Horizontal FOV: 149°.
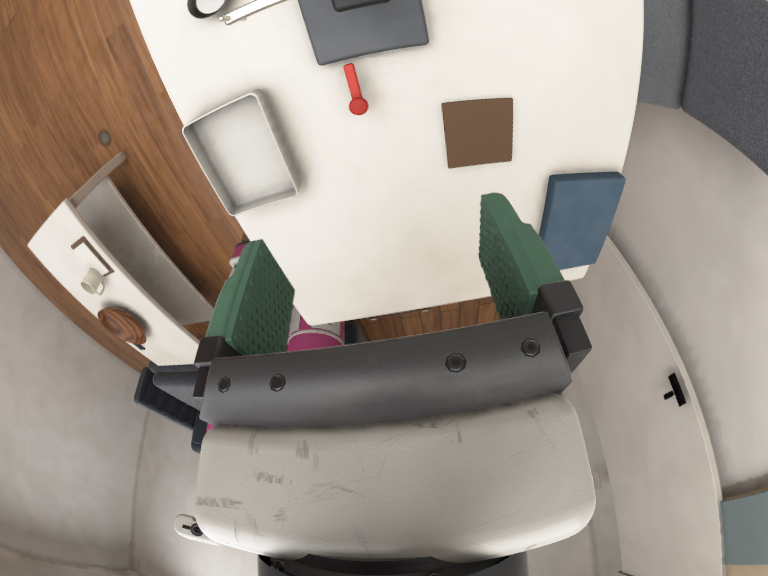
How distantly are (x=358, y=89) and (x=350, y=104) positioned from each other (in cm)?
2.1

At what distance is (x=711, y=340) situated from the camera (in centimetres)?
59.3

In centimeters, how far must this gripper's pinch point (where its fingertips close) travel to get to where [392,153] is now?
29.3

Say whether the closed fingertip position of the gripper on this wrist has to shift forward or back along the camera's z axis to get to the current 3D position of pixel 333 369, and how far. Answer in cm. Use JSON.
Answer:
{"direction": "back", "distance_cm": 6.3}

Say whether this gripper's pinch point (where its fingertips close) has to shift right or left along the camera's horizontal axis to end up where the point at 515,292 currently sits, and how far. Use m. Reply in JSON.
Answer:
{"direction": "right", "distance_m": 0.046}

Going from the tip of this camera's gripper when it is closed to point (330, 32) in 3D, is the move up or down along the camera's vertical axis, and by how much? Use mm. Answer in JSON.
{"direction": "up", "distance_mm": 258}

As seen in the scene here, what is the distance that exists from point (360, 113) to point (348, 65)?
0.059 meters

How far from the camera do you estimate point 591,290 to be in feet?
4.556

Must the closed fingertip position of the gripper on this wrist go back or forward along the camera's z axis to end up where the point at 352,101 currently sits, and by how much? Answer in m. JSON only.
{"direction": "forward", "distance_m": 0.146}

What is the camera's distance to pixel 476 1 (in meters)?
0.208

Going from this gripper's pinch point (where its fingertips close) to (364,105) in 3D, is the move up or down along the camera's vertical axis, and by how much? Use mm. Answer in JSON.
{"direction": "up", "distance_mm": 183}

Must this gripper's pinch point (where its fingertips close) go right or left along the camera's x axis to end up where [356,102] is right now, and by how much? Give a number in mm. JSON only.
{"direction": "left", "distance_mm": 26}

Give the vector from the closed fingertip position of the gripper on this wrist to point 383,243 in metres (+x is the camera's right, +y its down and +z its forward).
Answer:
(0.003, -0.058, 0.368)

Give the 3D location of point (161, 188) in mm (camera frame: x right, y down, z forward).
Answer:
(-1095, -490, 1091)

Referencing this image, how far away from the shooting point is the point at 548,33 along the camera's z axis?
22.7cm

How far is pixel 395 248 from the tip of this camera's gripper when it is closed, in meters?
0.382

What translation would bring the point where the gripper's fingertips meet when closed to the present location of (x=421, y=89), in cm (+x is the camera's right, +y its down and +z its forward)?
(5.0, -22.7, 17.2)

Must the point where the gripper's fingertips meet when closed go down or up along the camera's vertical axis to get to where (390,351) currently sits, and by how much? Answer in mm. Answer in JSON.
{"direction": "down", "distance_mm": 33}

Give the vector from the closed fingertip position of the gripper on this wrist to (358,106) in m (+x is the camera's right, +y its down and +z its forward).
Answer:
(-0.024, -0.182, 0.150)
